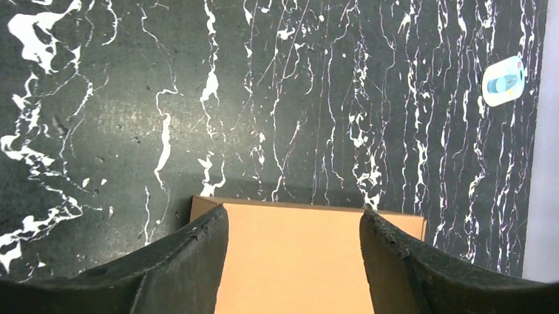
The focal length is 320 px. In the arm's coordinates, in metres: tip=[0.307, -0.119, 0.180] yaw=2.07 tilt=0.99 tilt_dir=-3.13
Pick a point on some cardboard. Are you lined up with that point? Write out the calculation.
Cardboard: at (293, 300)
Going straight down, the gripper lands at: (188, 187)
Offset right in the image ≈ 0.071 m
Offset up in the image ≈ -0.098 m
Image right, in the arm's axes = (cos(yaw), sin(yaw)) = (cos(2.07), sin(2.07)) = (-0.479, 0.878)
Image up, in the arm's axes = (-sin(yaw), cos(yaw)) = (-0.878, -0.479)
Move = offset right × image right + offset up × image up = 0.071 × (-0.479, 0.878) + (-0.098) × (-0.878, -0.479) = (0.052, 0.109) m
New position = tip + move = (0.307, -0.119) + (0.052, 0.109) = (0.359, -0.010) m
Distance to move = √(0.052² + 0.109²) = 0.121 m
Lined up (within 0.02 m)? 0.121 ≥ 0.02, so no
